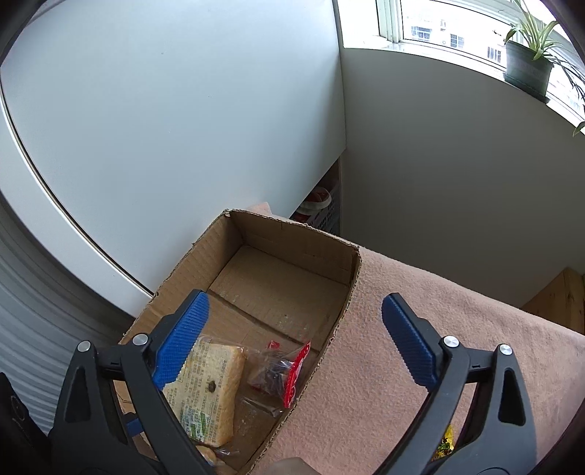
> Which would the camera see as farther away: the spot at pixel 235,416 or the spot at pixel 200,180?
spot at pixel 200,180
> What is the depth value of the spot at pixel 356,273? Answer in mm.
181
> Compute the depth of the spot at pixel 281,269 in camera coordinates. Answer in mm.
263
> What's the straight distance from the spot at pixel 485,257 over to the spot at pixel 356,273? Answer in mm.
736
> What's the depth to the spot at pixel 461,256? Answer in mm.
639
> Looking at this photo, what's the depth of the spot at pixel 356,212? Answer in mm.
815
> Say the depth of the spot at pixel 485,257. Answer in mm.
573
